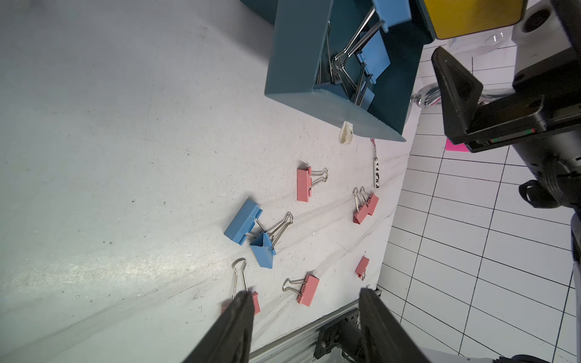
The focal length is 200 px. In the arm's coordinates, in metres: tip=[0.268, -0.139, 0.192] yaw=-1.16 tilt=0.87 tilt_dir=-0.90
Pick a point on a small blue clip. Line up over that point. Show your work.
Small blue clip: pixel (241, 226)
Where the gripper would land: (170, 204)
Offset right in the picture ≈ 0.067 m
Offset up in the picture ≈ -0.043 m
Picture right, in the arm's axes = (cos(yaw), sin(yaw)) = (cos(-1.16), sin(-1.16)) = (0.399, -0.917)
Picture up, in the arm's axes = (-sin(yaw), cos(yaw)) = (0.917, 0.399)
Move = offset right · picture right + offset up · picture up = 0.067 · (0.399, -0.917) + (-0.043) · (0.917, 0.399) = (-0.013, -0.079) m
New position = tip + move = (0.268, -0.139) + (-0.013, -0.079) = (0.255, -0.218) m
Length of the move = √((-0.013)² + (-0.079)²) = 0.080 m
Lined up before moving (within 0.02 m)? 0.080 ≥ 0.02, so no
